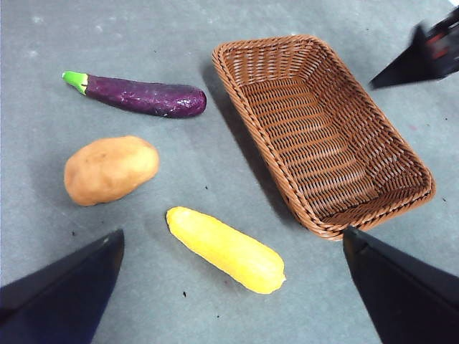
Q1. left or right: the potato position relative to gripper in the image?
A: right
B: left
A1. B: left

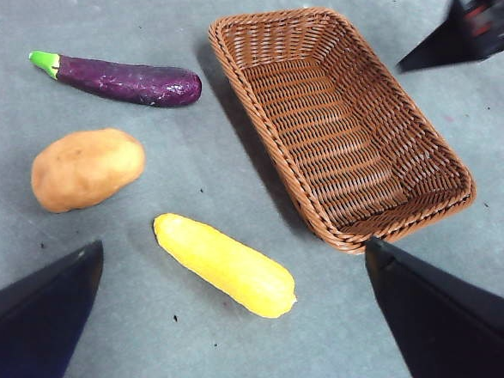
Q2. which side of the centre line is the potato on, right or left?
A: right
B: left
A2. B: left

